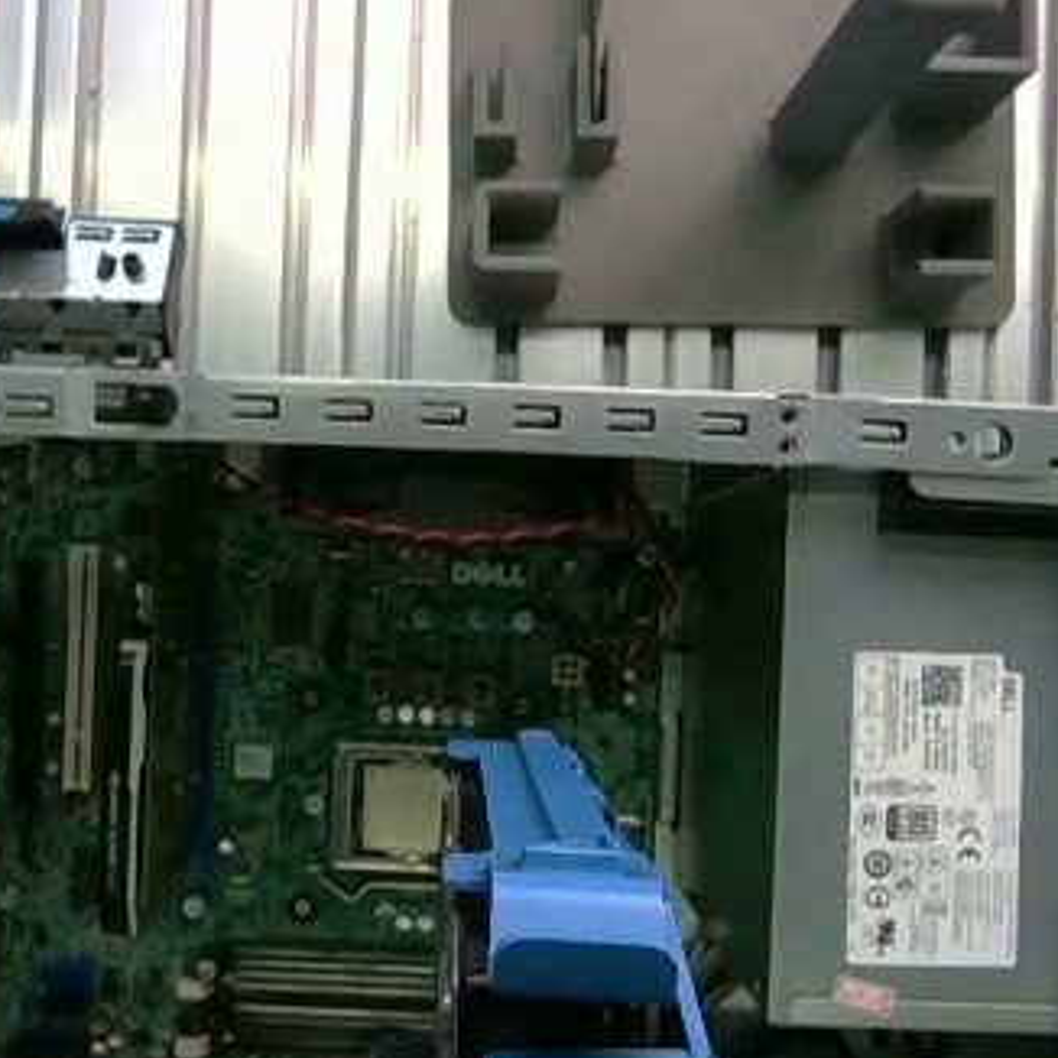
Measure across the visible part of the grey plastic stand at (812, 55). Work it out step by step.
True span ≈ 20.1 cm
Edge pixels: (455, 55), (1036, 55)
Apparent span = 1036 − 455 = 581 px
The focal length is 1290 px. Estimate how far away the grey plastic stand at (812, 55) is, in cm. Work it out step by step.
Distance from the camera = focal length × true span ÷ apparent span = 1290 × 20.1 ÷ 581 = 44.6 cm
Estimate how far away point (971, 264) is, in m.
0.430
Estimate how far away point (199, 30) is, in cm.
47.1
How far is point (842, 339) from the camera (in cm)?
47.4
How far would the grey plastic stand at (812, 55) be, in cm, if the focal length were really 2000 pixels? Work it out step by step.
Distance from the camera = focal length × true span ÷ apparent span = 2000 × 20.1 ÷ 581 = 69.2 cm
